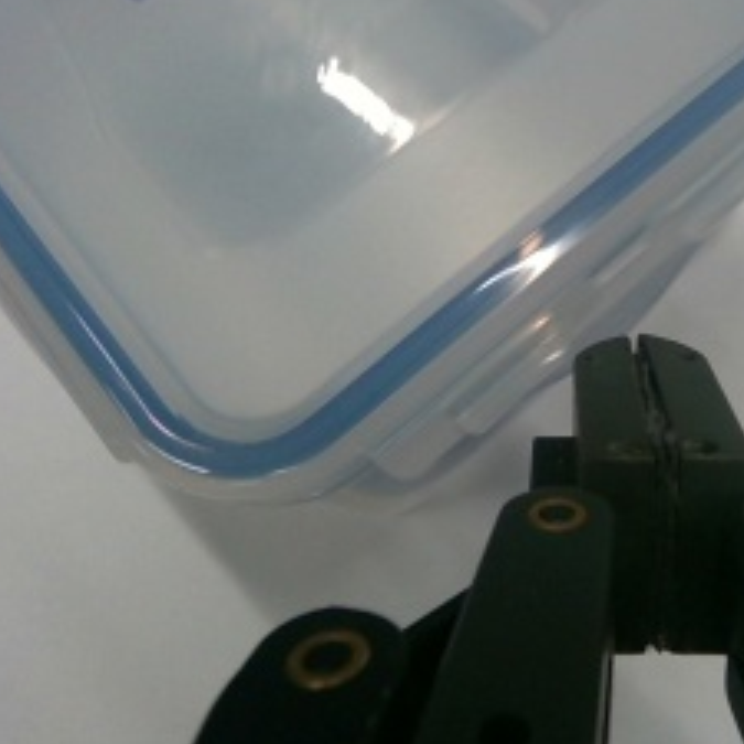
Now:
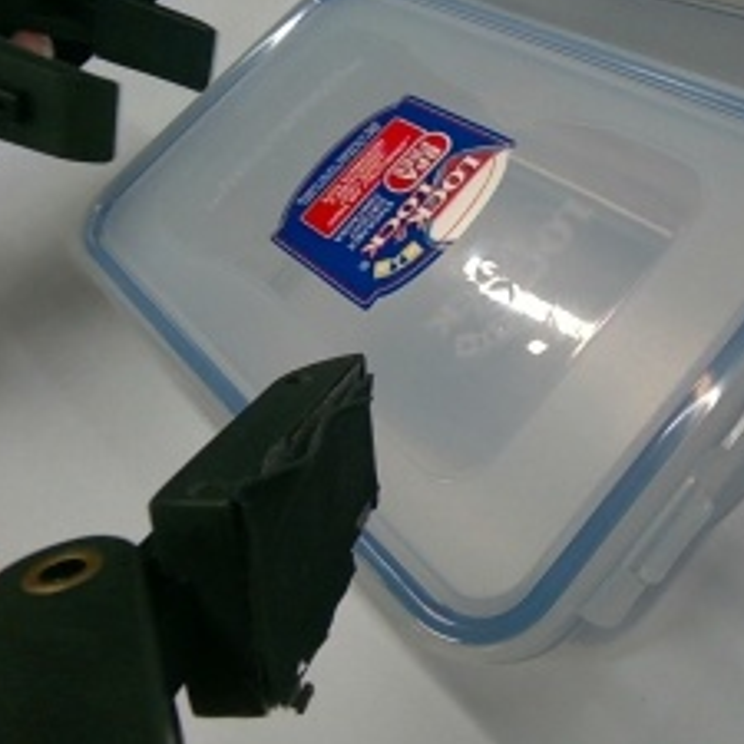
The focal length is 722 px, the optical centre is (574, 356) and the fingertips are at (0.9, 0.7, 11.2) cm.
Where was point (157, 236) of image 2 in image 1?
out of view
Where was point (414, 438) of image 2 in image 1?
[181, 184]
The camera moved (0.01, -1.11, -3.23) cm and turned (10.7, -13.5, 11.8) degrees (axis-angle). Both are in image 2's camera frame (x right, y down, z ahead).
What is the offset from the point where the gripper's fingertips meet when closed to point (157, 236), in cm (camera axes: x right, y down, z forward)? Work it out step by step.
In image 1: out of view, so can't triangulate
Depth ≈ 19.8 cm
Right of the camera ≈ -11.6 cm
Down from the camera ≈ -3.3 cm
Offset = (right, down, depth) − fingertips = (-11.6, -3.3, 19.8) − (0.9, 0.7, 11.2) = (-12.5, -4.0, 8.6) cm
Between the fingers? no
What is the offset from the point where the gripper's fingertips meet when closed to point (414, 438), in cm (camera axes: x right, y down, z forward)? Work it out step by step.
In image 1: (181, 184)
Lens distortion: small
With the camera's turn undone = (181, 184) rotated by (-10.7, 13.5, -11.8) degrees = (373, 389)
Disparity in y = 389 − 438 = -49 px
Pixels from centre = 389 − 356 = 33 px
Depth = (focal length × move down − pixels from centre × move ahead) / disparity = (722 × (-1.11) − 33 × (-3.23)) / (-49) = (-801.42 − (-106.59)) / (-49) = -694.83 / (-49) = 14.2 cm
Right of the camera = (x − centre x) × depth / focal length = (414 − 574) × 14.2 / 722 = -3.1 cm
Down from the camera = (y − centre y) × depth / focal length = (438 − 356) × 14.2 / 722 = 1.6 cm
Offset = (right, down, depth) − fingertips = (-3.1, 1.6, 14.2) − (0.9, 0.7, 11.2) = (-4.0, 0.9, 3.0) cm
Between the fingers? no
